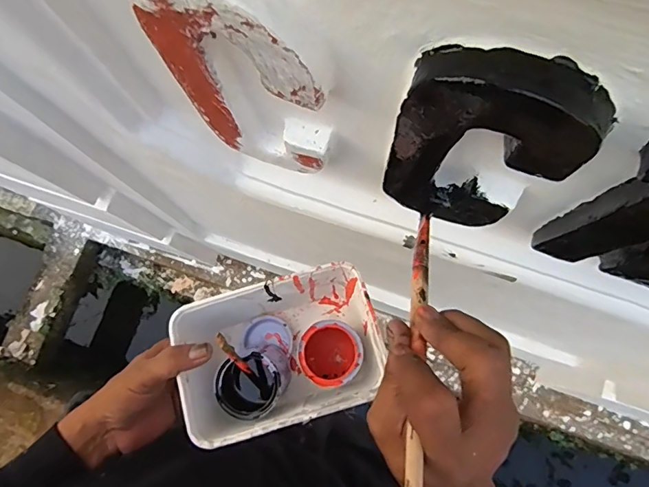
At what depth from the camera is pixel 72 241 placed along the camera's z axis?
1.462 m

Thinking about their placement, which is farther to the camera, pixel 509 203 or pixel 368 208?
pixel 368 208

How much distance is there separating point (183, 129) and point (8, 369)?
52.91 inches

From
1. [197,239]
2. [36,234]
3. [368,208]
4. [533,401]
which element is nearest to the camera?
[368,208]

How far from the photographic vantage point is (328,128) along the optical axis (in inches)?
12.40

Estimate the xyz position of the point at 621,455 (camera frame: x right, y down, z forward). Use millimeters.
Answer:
(947, 675, 1456)

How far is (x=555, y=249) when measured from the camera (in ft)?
1.116

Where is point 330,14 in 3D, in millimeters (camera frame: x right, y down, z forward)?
(3, -100, 198)

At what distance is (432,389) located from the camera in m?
0.222

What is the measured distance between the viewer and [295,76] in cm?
22.6

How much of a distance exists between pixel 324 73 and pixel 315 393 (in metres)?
0.302

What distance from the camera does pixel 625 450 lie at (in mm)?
1413

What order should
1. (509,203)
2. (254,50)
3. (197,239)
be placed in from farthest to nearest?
(197,239)
(509,203)
(254,50)

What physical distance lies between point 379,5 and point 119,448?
40.5cm

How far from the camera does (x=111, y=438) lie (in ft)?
1.299

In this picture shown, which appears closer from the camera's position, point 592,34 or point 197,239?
point 592,34

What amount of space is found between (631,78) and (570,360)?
3.284 feet

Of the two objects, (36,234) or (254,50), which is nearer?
(254,50)

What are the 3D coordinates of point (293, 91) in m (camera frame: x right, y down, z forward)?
(-0.017, -0.081, 0.243)

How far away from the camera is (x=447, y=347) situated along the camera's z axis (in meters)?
0.245

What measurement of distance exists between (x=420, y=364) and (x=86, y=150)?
55.2cm

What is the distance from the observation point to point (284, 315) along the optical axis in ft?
1.524

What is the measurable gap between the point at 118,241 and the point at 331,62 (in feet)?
4.557
